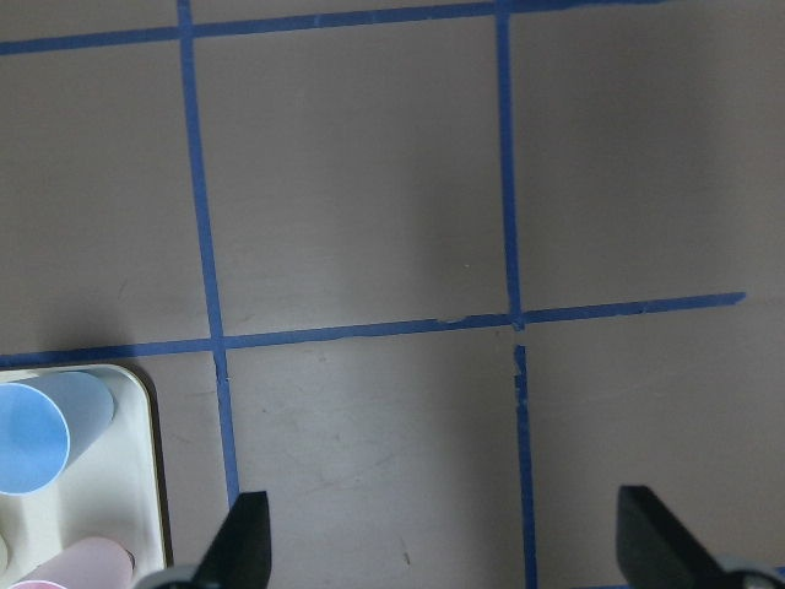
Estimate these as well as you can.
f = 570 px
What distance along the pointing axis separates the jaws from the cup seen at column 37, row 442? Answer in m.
0.241
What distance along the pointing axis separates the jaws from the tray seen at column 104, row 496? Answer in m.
0.288
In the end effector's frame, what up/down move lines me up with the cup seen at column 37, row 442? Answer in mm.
down by 76
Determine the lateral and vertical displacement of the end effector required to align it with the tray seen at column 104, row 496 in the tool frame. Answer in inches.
left by 10.0 / down by 5.5
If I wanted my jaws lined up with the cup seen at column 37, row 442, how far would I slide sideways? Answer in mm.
left by 274
